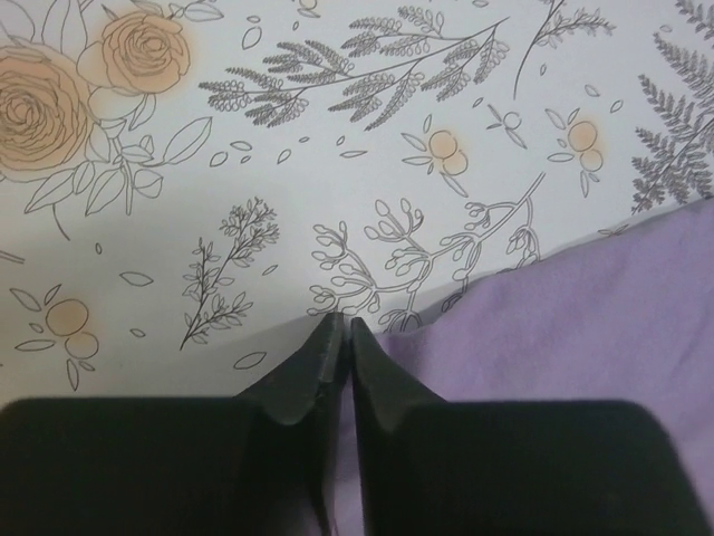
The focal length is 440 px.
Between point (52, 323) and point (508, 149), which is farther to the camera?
point (508, 149)

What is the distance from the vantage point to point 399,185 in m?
0.156

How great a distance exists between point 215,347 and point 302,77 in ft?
0.315

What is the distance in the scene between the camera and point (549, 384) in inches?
6.53

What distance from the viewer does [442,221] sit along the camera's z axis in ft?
0.522

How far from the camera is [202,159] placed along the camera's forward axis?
14.3 cm

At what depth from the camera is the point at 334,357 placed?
0.113 metres

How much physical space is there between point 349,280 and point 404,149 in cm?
5.1

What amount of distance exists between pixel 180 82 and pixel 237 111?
0.78 inches

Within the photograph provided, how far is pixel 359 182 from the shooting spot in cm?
15.3

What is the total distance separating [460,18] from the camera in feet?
0.517

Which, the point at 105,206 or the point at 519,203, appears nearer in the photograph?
the point at 105,206

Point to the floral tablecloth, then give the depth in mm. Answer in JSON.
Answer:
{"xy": [335, 134], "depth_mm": 151}

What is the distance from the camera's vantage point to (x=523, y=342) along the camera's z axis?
0.163m

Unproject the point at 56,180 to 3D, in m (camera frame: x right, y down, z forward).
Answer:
(-0.092, -0.029, 0.136)

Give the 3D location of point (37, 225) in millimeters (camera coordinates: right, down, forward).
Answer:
(-97, -15, 135)

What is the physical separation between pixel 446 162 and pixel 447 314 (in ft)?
0.180
